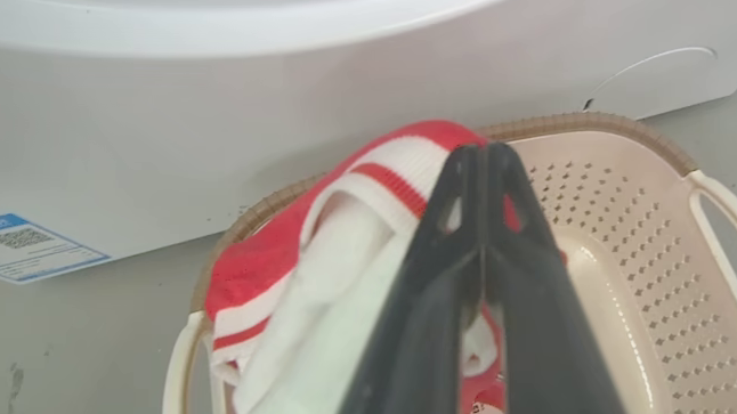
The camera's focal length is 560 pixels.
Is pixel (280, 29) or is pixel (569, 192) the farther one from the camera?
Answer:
Probably pixel (569, 192).
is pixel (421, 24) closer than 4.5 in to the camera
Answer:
No.
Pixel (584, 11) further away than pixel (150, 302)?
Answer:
No.
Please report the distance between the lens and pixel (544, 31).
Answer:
Depth: 11.4 in.
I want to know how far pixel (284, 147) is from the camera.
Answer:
It's about 14.2 in away.
